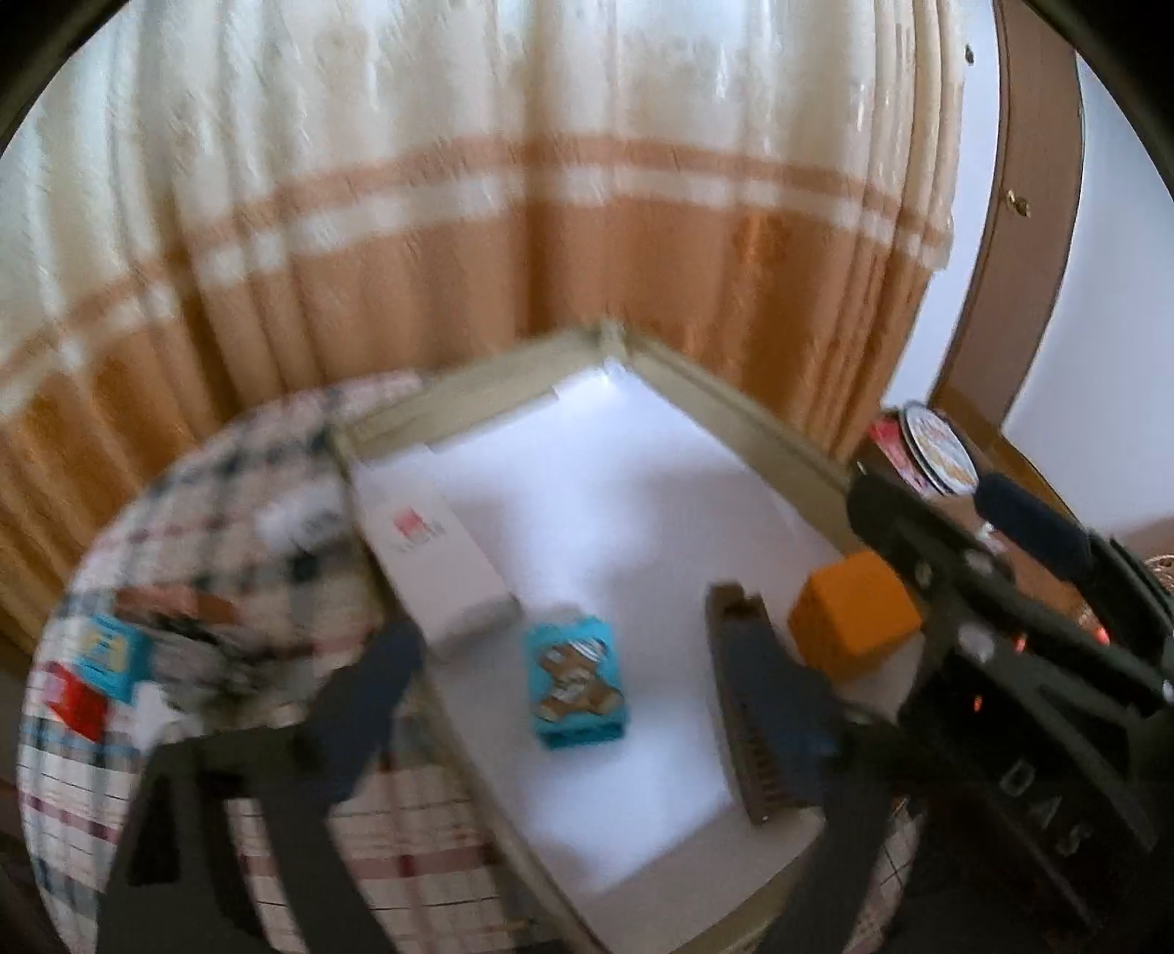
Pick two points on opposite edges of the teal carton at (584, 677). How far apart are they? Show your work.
Actual size ≈ 3.1 cm
Edges: (527, 686), (619, 672)
Size in the image = √((619 - 527)² + (686 - 672)²) = 93 px
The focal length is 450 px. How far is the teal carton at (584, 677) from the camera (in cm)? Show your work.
Distance = focal length · actual size / size in the image = 450 · 3.1 / 93 = 15.0 cm
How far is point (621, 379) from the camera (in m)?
0.295
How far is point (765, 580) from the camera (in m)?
0.194
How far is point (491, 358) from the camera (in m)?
0.258
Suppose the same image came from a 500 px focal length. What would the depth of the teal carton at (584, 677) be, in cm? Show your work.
Distance = focal length · actual size / size in the image = 500 · 3.1 / 93 = 16.7 cm
